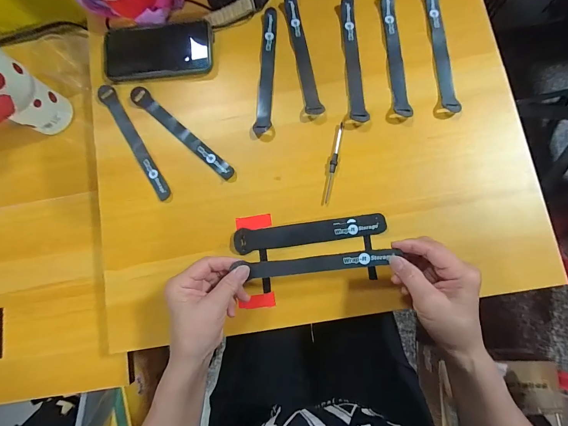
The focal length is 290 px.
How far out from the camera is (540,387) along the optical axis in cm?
67.0

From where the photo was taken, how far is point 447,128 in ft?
1.266

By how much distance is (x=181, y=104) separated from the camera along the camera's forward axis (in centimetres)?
42.9

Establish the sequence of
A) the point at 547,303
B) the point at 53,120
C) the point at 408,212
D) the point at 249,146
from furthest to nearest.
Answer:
1. the point at 547,303
2. the point at 53,120
3. the point at 249,146
4. the point at 408,212

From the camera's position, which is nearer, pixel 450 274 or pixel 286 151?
pixel 450 274

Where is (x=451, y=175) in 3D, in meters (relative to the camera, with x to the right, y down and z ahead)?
(0.225, -0.050, 0.379)

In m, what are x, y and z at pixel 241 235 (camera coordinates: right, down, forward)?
(-0.057, 0.031, 0.391)

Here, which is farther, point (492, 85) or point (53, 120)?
point (53, 120)

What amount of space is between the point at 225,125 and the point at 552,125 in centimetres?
109.4

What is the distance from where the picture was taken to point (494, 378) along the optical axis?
28.3cm

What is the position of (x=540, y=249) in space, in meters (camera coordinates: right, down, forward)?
(0.316, 0.045, 0.343)

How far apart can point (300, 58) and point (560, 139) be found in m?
0.999

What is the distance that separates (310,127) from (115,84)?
0.307m

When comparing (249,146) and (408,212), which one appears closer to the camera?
(408,212)

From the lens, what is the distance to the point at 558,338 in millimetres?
834

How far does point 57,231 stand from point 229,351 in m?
0.328

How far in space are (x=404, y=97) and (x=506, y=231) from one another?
0.724 ft

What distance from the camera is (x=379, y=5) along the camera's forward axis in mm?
421

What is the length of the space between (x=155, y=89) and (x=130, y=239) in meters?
0.225

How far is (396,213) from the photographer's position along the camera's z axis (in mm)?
375

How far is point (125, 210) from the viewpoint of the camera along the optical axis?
1.350 feet

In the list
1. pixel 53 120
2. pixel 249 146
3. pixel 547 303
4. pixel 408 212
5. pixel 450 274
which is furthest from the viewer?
pixel 547 303

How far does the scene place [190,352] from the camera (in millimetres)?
288
